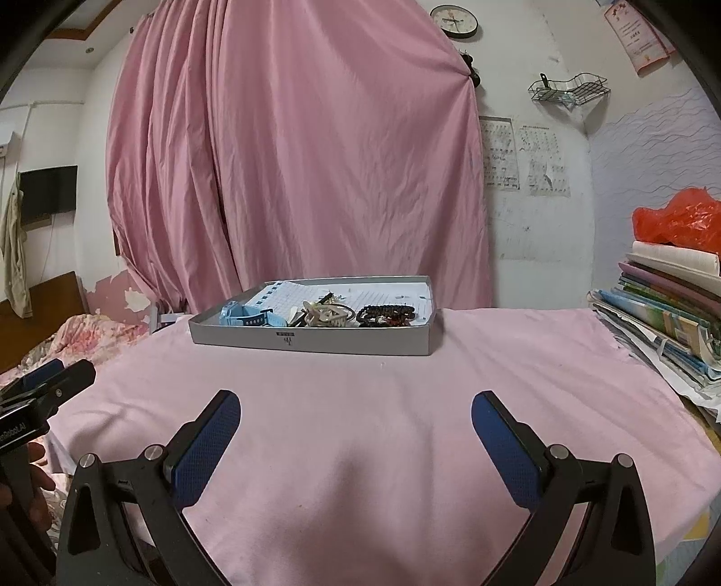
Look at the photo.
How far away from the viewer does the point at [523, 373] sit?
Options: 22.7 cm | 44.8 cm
22.7 cm
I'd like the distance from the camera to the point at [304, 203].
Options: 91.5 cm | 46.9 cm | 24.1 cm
91.5 cm
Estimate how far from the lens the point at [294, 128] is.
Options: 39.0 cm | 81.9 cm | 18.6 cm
81.9 cm
